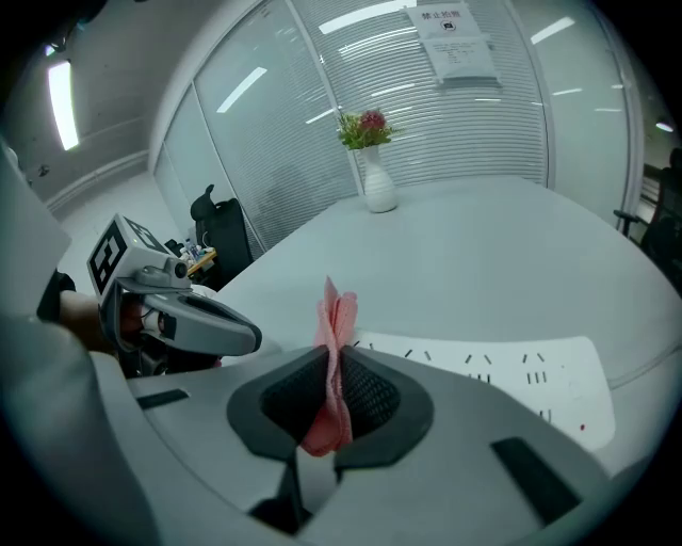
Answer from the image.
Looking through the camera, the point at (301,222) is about 1288 millimetres away.
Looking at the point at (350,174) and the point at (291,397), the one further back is the point at (350,174).
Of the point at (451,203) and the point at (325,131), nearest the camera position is the point at (451,203).
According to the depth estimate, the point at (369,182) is 467 millimetres from the camera.
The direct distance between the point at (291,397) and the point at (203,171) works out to 2292 millimetres.
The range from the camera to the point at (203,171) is 1337 millimetres.
